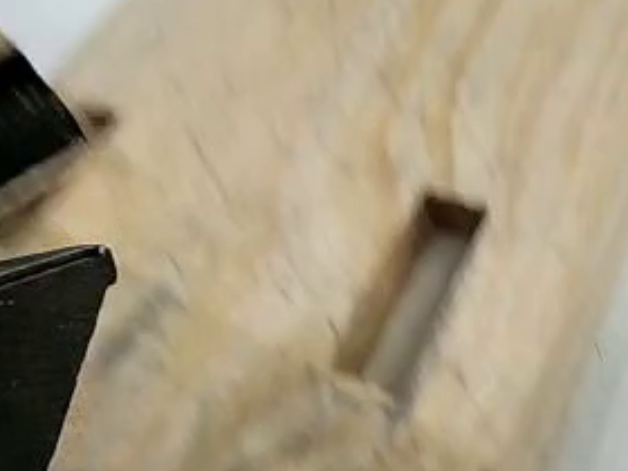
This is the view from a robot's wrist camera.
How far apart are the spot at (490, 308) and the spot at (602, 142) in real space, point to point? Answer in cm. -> I get 4.0 cm.
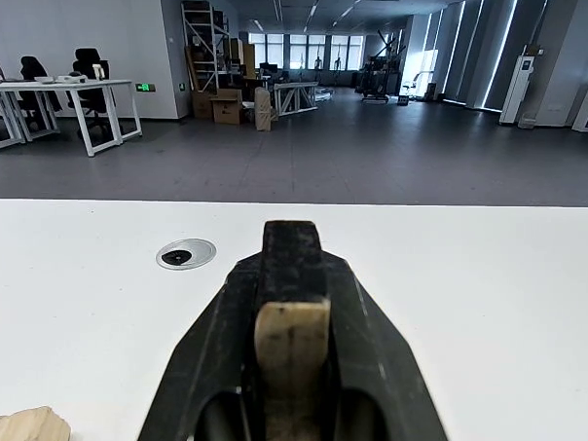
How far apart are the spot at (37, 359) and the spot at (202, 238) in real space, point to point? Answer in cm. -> I get 15.0 cm.
